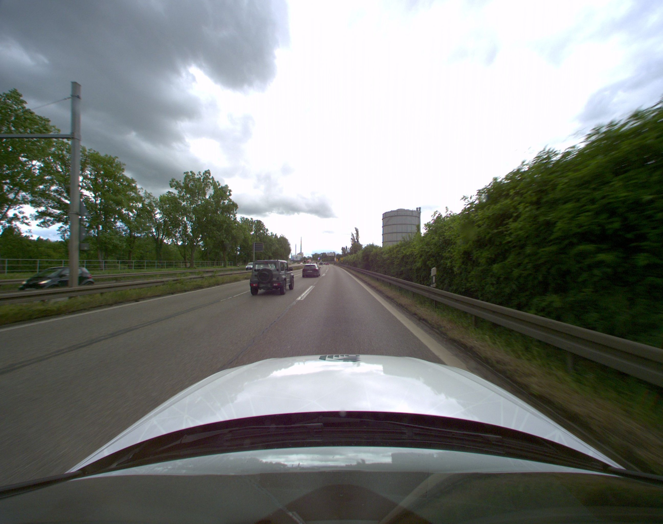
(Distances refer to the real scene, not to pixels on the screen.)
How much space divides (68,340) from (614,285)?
9339 millimetres

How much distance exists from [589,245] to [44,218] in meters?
43.4

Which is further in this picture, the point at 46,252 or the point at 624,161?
the point at 46,252

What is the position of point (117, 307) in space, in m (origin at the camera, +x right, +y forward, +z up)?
(-7.99, 9.04, -1.70)

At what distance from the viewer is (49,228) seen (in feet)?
95.5

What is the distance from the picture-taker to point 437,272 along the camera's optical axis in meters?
7.85

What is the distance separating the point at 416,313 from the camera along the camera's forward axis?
21.9 ft

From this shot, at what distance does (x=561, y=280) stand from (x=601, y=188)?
1276 mm

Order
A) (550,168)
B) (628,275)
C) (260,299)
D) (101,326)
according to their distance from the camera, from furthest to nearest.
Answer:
1. (260,299)
2. (101,326)
3. (550,168)
4. (628,275)

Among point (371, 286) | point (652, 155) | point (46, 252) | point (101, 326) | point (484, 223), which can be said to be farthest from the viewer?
point (46, 252)

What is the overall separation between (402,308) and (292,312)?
3482mm

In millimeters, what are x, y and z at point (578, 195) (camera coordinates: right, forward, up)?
(3008, 3073, 790)

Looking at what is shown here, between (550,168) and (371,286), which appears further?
(371,286)

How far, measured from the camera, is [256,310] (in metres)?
8.09

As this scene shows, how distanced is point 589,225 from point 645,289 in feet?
2.90

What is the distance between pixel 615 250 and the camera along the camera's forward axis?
2966 mm

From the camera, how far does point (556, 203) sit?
11.8ft

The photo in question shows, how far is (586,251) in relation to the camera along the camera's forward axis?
3.14 m

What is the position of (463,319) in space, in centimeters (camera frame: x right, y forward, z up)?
(262, 511, -119)

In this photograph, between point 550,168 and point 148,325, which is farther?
point 148,325

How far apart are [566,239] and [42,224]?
44.6 metres

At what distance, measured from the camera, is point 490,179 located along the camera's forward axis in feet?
15.9

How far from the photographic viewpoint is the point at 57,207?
26.6 metres
